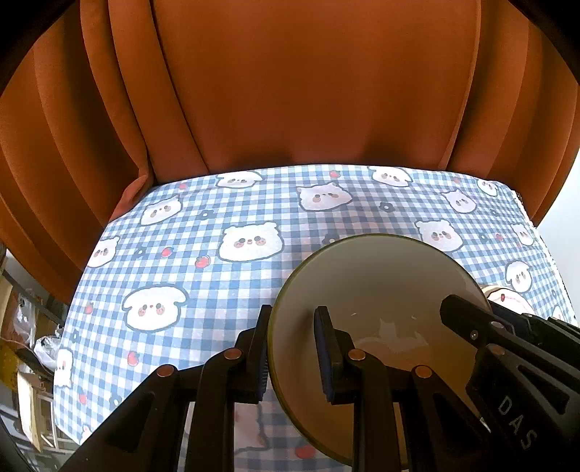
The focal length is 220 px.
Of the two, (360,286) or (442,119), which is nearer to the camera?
(360,286)

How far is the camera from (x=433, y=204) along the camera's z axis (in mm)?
386

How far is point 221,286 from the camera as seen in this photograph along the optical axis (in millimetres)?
293

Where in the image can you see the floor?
(8, 397)

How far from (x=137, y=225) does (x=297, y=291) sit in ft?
1.36

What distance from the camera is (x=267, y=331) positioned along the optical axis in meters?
0.10

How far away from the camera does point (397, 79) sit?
27.2cm

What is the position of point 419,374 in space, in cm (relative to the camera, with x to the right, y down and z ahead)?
(4.6, 4.4, 6.3)

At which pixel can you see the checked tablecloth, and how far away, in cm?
(218, 276), 30.2 cm

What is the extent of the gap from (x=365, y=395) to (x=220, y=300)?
0.25 metres

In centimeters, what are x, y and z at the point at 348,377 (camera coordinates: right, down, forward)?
(2.1, 4.7, 7.3)

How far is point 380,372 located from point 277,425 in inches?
7.70

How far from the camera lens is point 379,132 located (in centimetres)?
38.2

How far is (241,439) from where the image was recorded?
0.586 ft

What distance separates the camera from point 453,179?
0.43 m

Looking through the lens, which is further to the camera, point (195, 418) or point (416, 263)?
point (416, 263)

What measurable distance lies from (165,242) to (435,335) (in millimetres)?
392

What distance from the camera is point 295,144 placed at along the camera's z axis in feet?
1.35

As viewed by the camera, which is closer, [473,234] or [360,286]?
[360,286]
